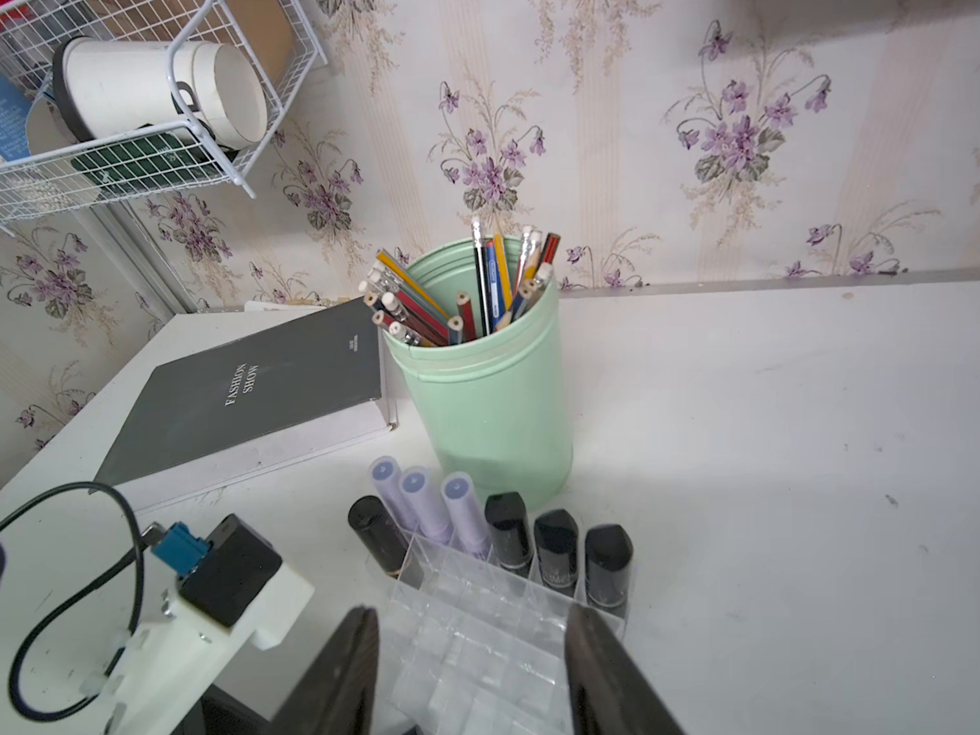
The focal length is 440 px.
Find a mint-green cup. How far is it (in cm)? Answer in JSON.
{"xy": [488, 385], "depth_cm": 23.1}
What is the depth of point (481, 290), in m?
0.28
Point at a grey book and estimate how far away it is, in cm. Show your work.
Location: (272, 398)
Edges: (107, 453), (380, 362)
Apparent span = sqrt((380 - 107)^2 + (453 - 362)^2) = 288 px
Physical span ≈ 27.0 cm
Distance from the camera = focal length * physical span / apparent span = 440 * 27.0 / 288 = 41.2 cm
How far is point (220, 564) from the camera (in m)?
0.17
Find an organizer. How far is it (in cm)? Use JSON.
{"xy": [169, 156], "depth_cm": 31.7}
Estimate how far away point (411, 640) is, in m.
0.27
